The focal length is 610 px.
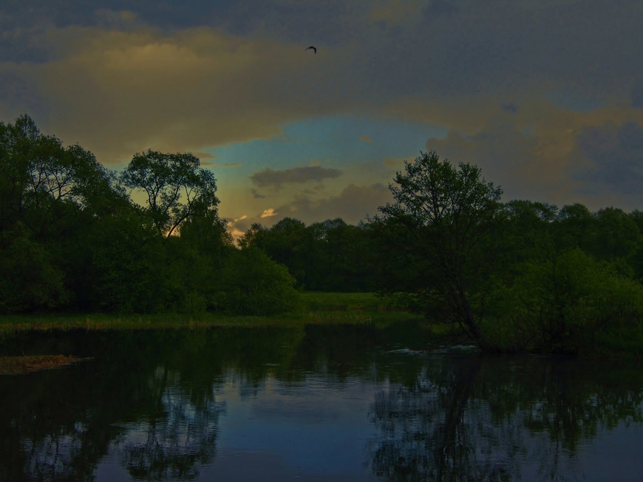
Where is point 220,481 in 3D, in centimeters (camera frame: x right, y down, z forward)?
(-198, 470, 1198)

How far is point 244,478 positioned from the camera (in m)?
12.4

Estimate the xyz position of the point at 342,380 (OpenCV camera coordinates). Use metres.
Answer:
(0.87, 5.75, 25.27)

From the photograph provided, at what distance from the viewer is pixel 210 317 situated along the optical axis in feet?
208

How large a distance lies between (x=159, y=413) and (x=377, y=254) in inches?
716

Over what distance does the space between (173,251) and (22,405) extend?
53.4 m

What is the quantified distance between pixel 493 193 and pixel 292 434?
2014 centimetres

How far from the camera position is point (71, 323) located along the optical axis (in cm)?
5129

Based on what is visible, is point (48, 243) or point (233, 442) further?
point (48, 243)

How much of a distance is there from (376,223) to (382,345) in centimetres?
1091

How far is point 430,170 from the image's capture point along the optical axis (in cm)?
3180

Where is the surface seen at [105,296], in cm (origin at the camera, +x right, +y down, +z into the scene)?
(-2185, 562, 6181)

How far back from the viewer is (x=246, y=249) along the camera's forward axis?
75360mm

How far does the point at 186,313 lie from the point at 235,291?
7.04 meters

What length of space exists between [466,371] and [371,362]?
5803 millimetres

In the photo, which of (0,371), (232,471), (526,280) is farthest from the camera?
(526,280)

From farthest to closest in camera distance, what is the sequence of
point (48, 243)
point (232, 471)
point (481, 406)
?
point (48, 243) → point (481, 406) → point (232, 471)

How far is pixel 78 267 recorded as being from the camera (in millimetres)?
63534

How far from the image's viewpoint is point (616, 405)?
1940 cm

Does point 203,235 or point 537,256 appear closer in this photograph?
point 537,256

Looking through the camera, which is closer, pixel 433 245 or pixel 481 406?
pixel 481 406

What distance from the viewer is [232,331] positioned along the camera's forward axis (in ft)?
171

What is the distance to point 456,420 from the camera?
1746 cm
